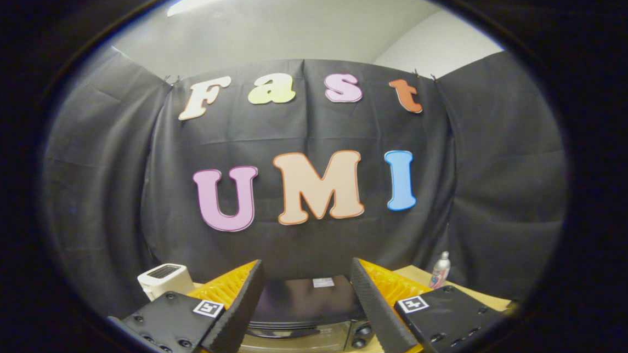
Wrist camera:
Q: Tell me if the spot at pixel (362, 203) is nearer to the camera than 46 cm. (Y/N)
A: N
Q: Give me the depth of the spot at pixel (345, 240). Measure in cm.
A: 69.9 cm
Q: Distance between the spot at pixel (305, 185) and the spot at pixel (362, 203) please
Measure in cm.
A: 25.2 cm
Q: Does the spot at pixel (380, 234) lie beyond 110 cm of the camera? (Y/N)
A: N
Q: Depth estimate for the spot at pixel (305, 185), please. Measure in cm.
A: 69.7 cm
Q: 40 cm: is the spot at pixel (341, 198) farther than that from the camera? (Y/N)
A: Y
